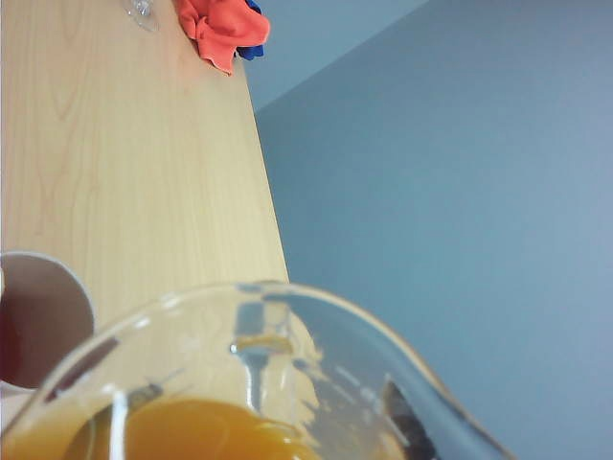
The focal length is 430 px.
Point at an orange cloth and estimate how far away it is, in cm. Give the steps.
Position in the image: (222, 26)
Endpoints: (188, 37), (267, 37)
Apparent size = 267 - 188 = 79 px
Real size ≈ 14.9 cm
Distance = focal length · real size / apparent size = 430 · 14.9 / 79 = 81.1 cm
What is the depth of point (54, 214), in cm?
37.2
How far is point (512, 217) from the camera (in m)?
1.592
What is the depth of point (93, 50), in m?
0.511
